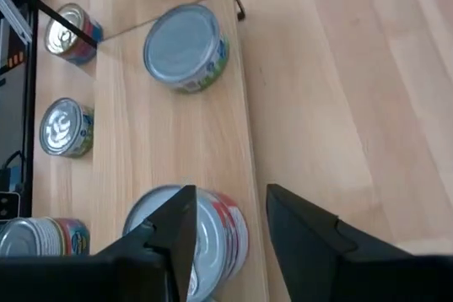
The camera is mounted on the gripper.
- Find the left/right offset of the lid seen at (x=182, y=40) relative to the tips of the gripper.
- 3.3 centimetres to the left
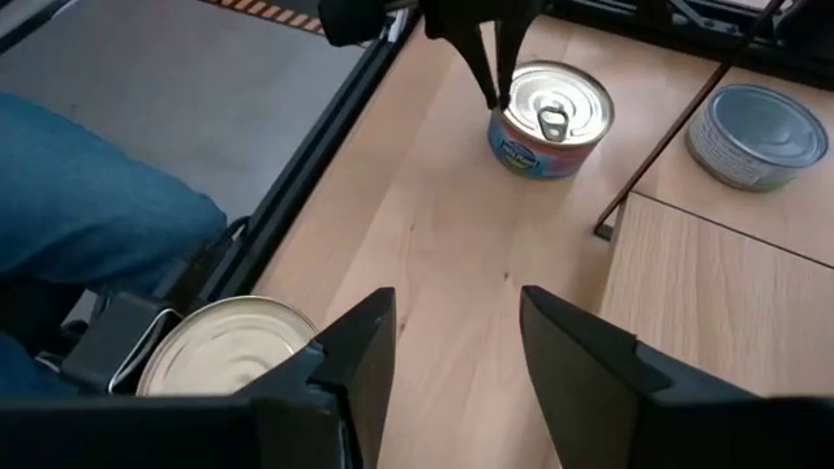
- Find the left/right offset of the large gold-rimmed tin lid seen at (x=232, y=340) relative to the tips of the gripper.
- 9.7 centimetres to the left
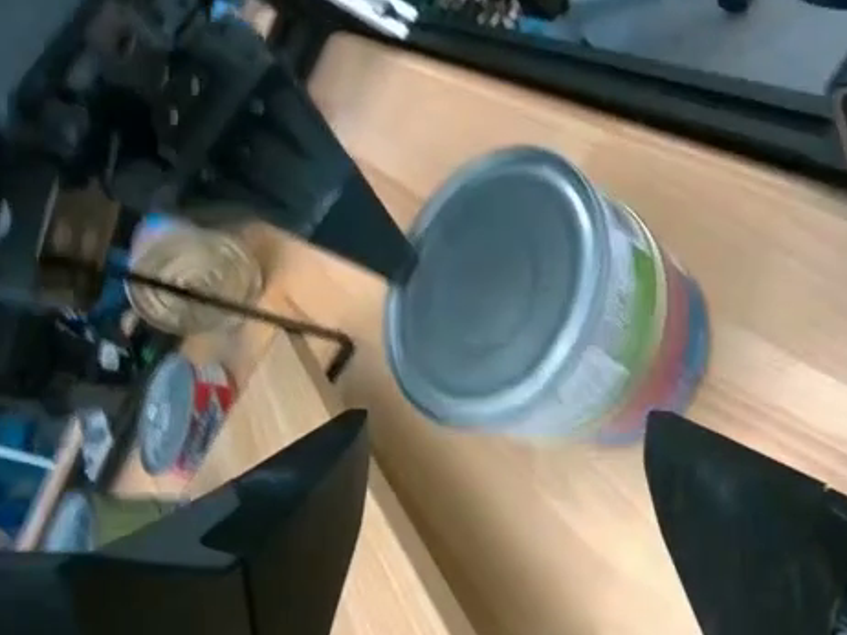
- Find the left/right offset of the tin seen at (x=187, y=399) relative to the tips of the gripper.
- 19.5 centimetres to the left
